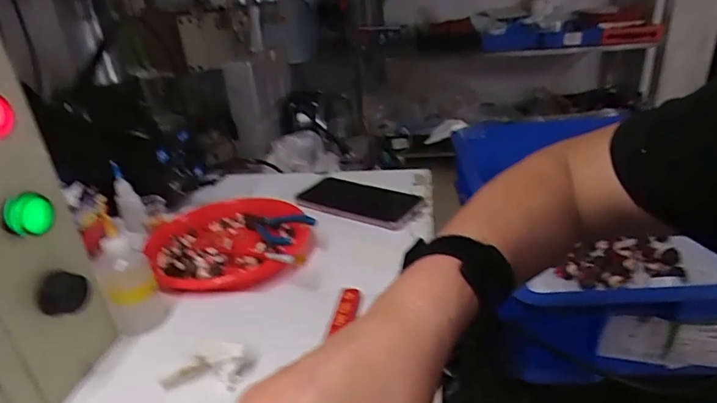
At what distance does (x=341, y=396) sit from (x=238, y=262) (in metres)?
0.351

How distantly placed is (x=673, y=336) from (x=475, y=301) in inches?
15.50

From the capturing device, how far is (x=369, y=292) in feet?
1.450

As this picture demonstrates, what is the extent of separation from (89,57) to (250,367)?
0.800m

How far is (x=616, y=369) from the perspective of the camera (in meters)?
0.526

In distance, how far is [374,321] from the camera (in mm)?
212

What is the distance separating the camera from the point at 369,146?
3.338ft

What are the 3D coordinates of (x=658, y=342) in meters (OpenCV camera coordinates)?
(0.328, 0.154, 0.514)

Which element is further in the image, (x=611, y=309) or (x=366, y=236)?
(x=366, y=236)

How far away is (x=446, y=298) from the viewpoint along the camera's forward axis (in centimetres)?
22.5

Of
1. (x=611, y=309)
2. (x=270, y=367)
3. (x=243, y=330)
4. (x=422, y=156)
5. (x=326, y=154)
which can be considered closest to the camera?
(x=270, y=367)

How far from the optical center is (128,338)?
1.355 ft

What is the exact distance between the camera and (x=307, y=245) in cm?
54.0

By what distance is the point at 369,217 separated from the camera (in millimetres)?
584

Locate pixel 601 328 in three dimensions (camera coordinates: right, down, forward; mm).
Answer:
(261, 137, 503)

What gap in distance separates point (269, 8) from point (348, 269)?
60.2 cm

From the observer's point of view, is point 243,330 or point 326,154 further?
point 326,154

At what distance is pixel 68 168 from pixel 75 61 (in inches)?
15.11

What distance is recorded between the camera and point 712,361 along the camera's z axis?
0.508m

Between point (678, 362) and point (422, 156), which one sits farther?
point (422, 156)

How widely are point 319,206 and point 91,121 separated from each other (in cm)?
31.7

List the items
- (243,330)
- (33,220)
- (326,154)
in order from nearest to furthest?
(33,220)
(243,330)
(326,154)

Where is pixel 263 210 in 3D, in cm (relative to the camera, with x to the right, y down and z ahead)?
(-12.3, 1.2, 60.5)
